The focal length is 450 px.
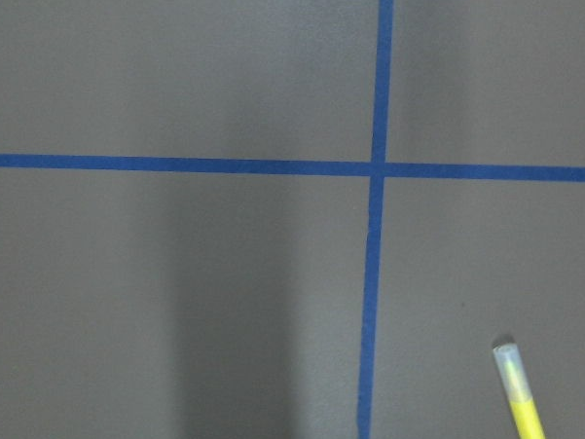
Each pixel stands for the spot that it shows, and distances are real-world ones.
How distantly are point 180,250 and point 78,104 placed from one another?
13.2cm

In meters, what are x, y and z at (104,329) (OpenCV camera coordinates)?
(-0.141, 0.082, 0.339)

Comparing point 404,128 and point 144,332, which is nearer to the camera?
point 404,128

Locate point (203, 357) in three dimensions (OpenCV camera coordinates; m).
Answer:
(-0.065, 0.102, 0.333)

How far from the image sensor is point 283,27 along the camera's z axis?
316 millimetres

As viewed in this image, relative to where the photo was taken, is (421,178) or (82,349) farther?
(82,349)

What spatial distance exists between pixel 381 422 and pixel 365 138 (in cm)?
20.4

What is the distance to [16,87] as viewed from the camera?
1.102 feet

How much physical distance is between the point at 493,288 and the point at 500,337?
35 mm

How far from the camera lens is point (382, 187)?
31.6cm

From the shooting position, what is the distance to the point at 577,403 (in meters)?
0.311

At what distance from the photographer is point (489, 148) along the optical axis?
308 millimetres

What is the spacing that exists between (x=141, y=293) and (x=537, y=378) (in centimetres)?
29.1

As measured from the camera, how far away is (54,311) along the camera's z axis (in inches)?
13.47

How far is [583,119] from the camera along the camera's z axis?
0.989ft

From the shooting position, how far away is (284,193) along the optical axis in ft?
1.057

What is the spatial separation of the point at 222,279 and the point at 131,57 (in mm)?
174

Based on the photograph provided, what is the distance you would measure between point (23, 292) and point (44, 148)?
110 mm

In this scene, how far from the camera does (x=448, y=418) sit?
0.320m

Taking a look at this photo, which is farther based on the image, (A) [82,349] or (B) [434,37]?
(A) [82,349]

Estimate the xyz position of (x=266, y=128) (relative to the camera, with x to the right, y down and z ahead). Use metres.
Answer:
(-0.019, -0.065, 0.321)
